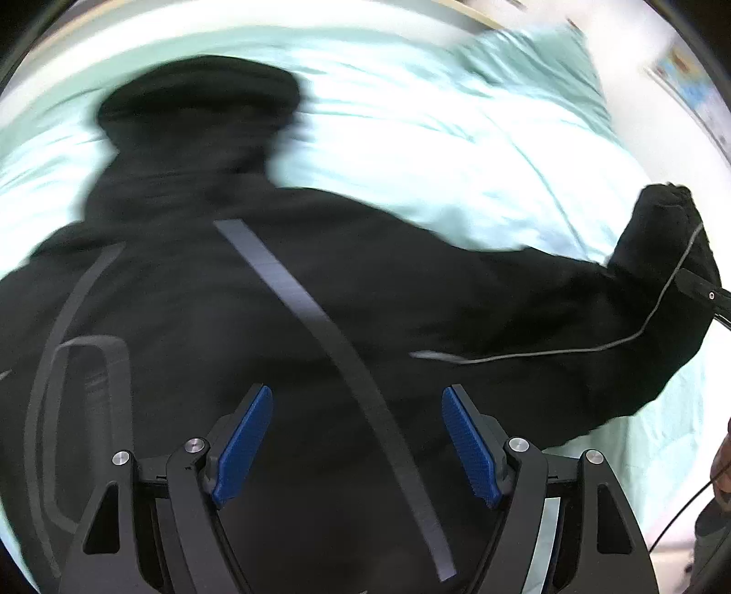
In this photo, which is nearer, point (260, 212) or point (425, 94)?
point (260, 212)

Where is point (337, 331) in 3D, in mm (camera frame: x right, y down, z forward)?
(-18, 17, 216)

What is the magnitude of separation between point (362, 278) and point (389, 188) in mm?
136

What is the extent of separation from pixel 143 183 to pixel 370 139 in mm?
285

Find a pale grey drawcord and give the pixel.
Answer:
(572,351)

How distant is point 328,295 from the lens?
225 millimetres

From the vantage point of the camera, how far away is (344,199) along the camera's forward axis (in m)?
0.260

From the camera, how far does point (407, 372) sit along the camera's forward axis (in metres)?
0.218

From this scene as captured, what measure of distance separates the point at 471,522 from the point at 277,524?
0.160 m

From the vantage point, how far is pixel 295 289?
219mm

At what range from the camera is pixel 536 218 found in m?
0.328

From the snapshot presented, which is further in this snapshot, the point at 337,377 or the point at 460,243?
the point at 460,243

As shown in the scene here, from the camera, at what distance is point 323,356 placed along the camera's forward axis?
0.206 m

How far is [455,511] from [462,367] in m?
0.127

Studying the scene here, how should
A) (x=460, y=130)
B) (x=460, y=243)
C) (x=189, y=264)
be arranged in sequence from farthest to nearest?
(x=460, y=130) → (x=460, y=243) → (x=189, y=264)

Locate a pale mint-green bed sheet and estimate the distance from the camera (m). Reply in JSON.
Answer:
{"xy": [411, 137], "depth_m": 0.350}

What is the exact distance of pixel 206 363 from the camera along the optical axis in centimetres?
18.0

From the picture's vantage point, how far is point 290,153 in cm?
29.4

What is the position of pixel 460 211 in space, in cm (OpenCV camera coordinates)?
(12.3, -12.2, 31.9)
